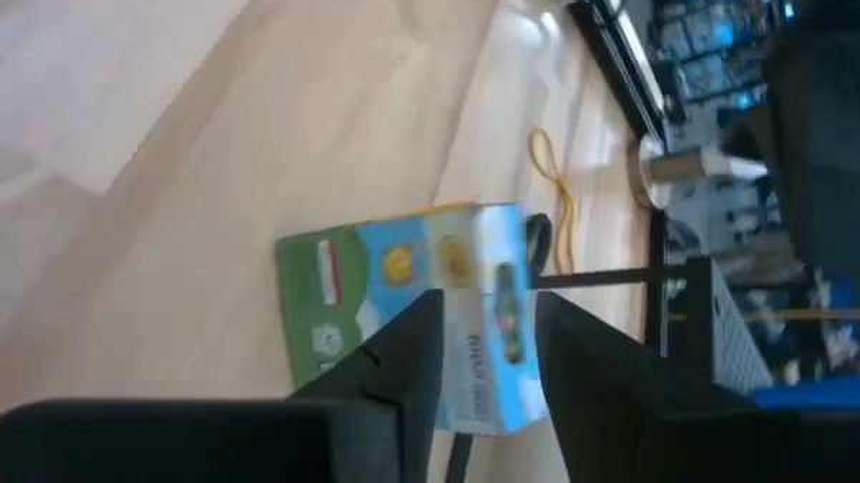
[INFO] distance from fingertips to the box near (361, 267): 0.068m
